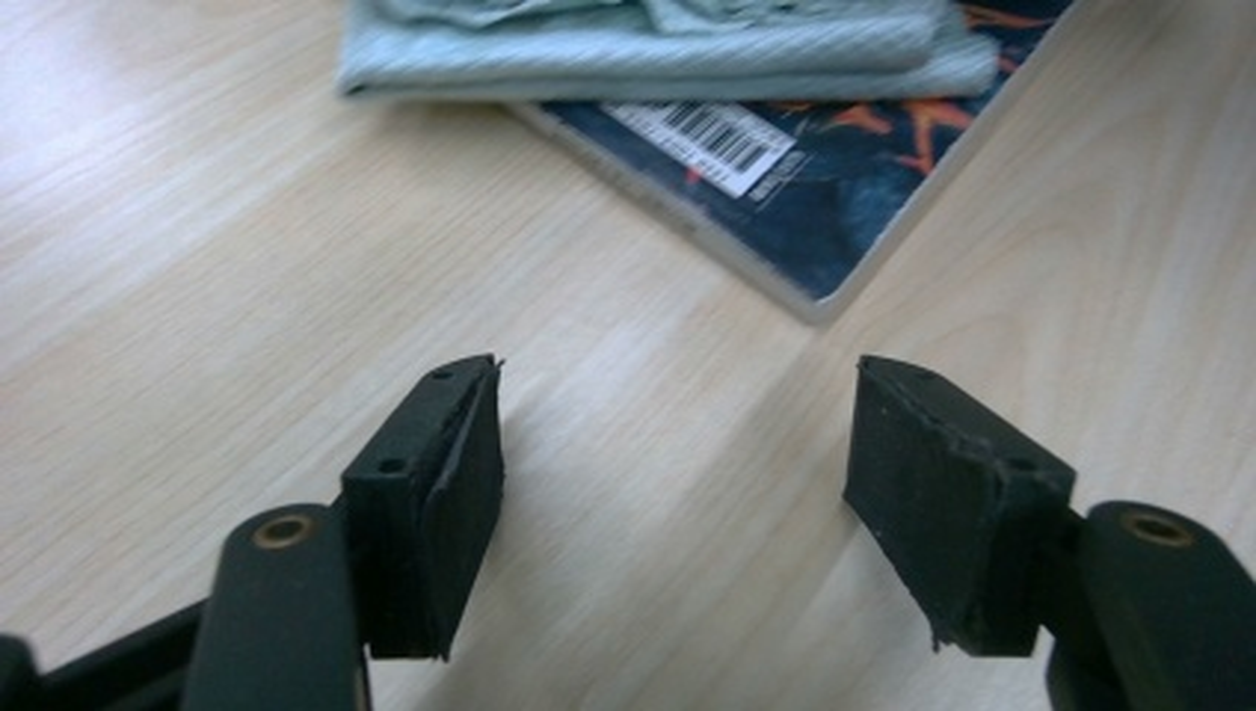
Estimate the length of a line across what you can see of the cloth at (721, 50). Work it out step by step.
Actual span ~ 13.7 cm
Endpoints: (342, 50), (996, 50)
Span in the image = 996 - 342 = 654 px
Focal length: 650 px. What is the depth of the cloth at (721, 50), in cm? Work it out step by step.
Distance from the camera = focal length * actual span / span in the image = 650 * 13.7 / 654 = 13.6 cm
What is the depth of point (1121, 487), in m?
0.11
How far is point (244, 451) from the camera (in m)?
0.11
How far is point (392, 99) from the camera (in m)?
0.14
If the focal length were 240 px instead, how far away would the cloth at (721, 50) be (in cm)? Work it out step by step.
Distance from the camera = focal length * actual span / span in the image = 240 * 13.7 / 654 = 5.0 cm
